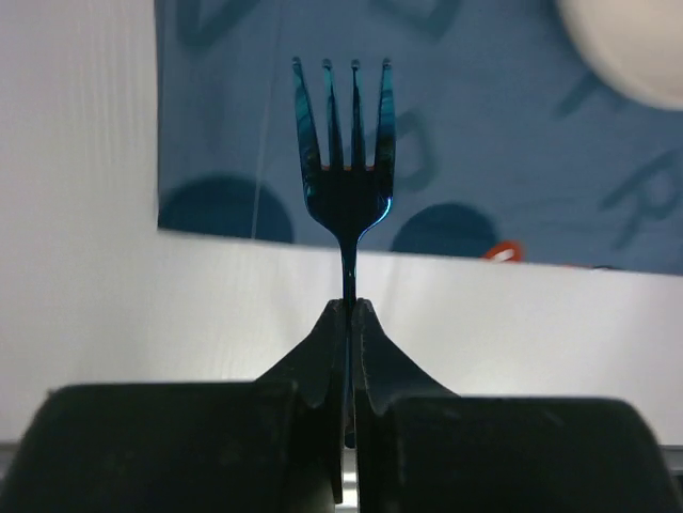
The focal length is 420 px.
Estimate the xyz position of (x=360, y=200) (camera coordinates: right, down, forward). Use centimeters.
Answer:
(0.4, -1.9, 14.0)

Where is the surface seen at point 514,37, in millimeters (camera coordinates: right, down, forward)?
(85, -111, 209)

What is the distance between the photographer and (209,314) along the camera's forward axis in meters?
0.25

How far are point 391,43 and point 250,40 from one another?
0.07 meters

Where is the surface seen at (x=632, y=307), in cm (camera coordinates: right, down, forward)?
(21.0, 3.7, 30.3)

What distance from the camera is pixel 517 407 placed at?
33mm

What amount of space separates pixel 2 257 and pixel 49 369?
73mm

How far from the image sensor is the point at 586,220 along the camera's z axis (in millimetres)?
262

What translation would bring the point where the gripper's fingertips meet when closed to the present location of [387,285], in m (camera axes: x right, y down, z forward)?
(0.024, -0.001, 0.110)

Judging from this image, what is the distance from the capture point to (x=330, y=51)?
0.651 feet

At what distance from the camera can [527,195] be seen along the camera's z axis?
0.25 meters

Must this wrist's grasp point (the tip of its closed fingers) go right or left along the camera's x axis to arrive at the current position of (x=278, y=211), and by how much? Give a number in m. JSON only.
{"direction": "left", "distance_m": 0.038}

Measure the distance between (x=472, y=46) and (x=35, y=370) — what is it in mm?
302

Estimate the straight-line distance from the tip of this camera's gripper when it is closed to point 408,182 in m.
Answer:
0.11

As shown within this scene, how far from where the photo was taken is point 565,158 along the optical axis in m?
0.24

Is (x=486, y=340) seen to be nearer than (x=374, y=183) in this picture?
No

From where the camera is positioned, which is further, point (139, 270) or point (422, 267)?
point (422, 267)

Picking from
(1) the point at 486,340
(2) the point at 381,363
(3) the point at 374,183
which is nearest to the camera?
(2) the point at 381,363

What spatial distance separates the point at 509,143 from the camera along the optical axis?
232mm

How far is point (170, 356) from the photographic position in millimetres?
254

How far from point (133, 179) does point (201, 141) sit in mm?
39

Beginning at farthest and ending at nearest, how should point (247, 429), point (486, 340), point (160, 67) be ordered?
1. point (486, 340)
2. point (160, 67)
3. point (247, 429)

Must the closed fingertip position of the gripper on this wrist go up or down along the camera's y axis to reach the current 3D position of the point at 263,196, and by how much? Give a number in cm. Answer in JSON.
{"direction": "up", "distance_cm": 5.2}

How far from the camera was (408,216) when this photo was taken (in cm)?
24.0

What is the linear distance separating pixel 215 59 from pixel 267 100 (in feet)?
0.10

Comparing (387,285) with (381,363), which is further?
(387,285)

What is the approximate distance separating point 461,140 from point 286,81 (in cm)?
9.8
